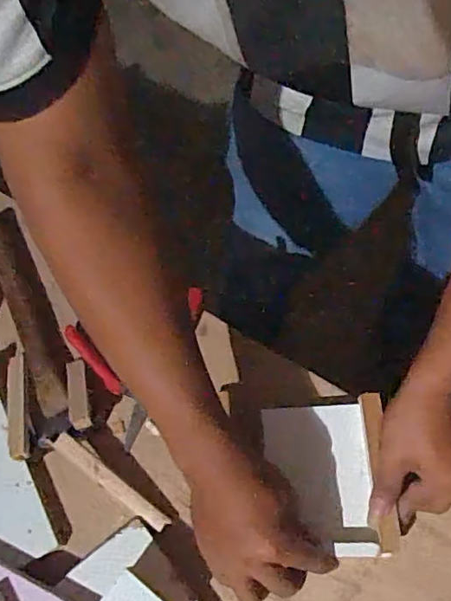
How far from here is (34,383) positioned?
23.99 inches

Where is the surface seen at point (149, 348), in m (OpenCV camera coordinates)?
(-0.058, 0.039, 0.442)

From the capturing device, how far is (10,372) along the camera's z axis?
625mm

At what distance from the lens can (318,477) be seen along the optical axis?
0.515 metres

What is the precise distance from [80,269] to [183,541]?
280mm

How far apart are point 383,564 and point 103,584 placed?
0.253 m

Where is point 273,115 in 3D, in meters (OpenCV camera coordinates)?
(0.052, -0.197, 0.659)

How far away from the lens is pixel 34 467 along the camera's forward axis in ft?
1.885

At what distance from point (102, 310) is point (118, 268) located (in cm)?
3.5

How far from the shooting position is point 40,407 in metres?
0.592

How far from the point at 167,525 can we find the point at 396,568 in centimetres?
21.8

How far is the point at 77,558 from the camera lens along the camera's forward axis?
1.773 ft

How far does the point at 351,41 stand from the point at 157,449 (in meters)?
0.396

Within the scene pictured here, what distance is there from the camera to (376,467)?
0.478 m

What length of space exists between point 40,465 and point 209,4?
44.5 centimetres

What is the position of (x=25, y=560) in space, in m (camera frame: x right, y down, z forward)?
(-0.192, 0.250, 0.527)

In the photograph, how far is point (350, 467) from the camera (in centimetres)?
51.6

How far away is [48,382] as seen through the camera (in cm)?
61.0
